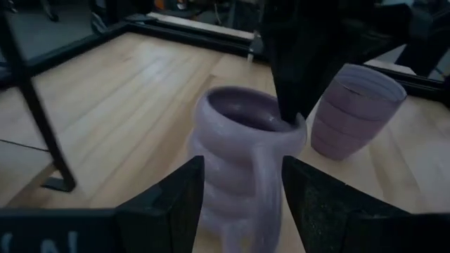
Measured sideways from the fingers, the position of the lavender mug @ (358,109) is 5.1 inches to the right.
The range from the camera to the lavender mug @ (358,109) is 9.4 inches.
